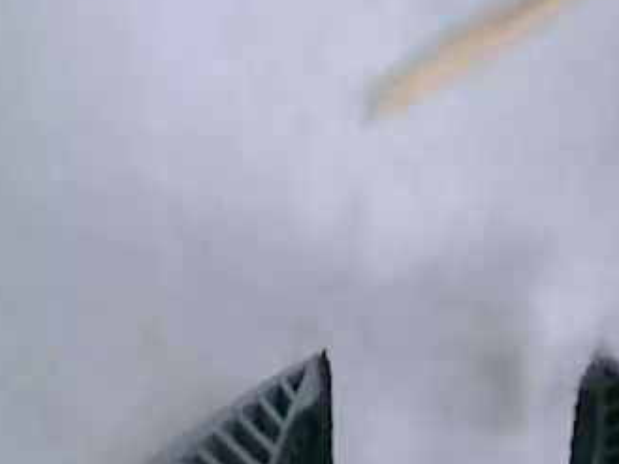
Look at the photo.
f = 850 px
depth reading for point (401, 132) = 5.6 inches
true distance point (31, 248) to point (74, 74) = 1.2 inches
camera depth of point (488, 361) = 5.4 inches
point (74, 74) observed depth = 5.9 inches
